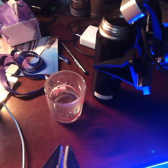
* **the tissue pack @ (21, 21) L-R distance from jaws:** 5.9 inches to the left
* **TCP advance needed to reach the tissue pack @ (21, 21):** 15.3 inches
* **the tissue pack @ (21, 21) up/down from approach axis (gripper frame):** 0.8 inches up
